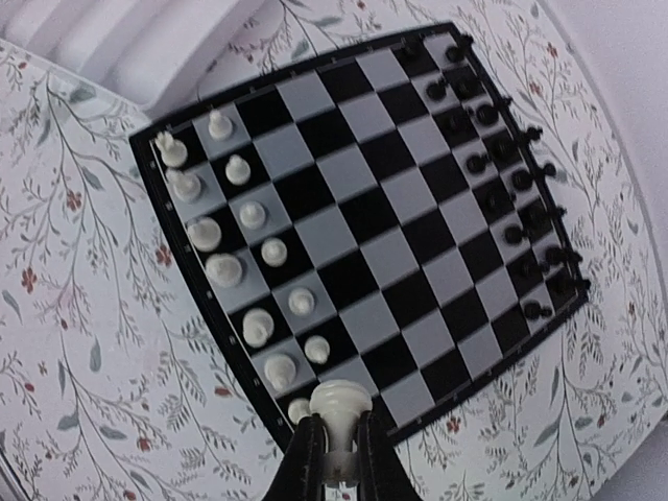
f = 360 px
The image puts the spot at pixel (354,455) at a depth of 7.2 cm.
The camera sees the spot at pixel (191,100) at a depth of 23.4 cm.
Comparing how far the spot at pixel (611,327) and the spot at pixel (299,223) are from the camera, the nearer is the spot at pixel (299,223).
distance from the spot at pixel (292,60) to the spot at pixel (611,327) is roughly 39.3 cm
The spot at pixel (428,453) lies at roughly 24.4 cm from the camera.
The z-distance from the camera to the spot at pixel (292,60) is 25.0 cm.
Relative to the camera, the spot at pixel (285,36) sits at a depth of 25.0 cm.
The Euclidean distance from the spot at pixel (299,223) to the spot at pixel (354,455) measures 16.6 cm.
